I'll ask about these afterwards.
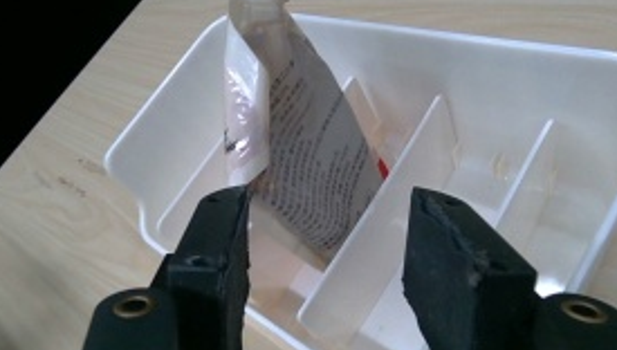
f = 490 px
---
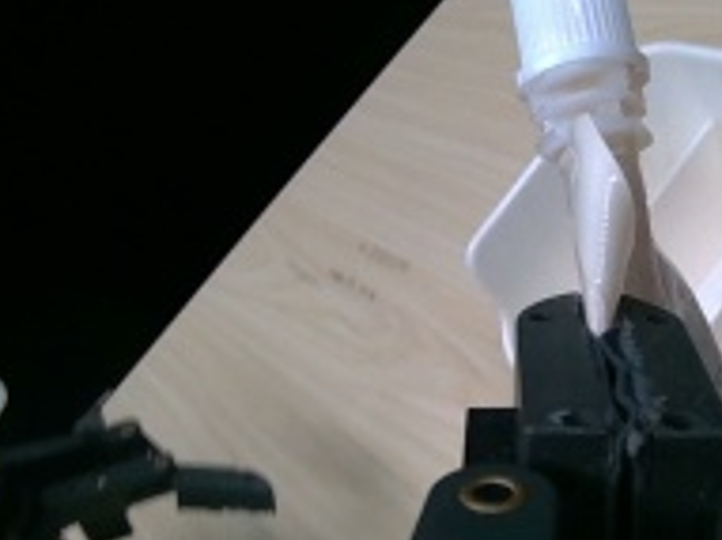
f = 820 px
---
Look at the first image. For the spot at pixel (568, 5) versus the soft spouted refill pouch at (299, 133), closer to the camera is the soft spouted refill pouch at (299, 133).
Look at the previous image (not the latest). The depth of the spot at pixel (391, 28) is 0.227 metres.
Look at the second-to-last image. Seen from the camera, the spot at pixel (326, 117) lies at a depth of 0.203 metres.
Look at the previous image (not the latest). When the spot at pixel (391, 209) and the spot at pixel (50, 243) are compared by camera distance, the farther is the spot at pixel (50, 243).
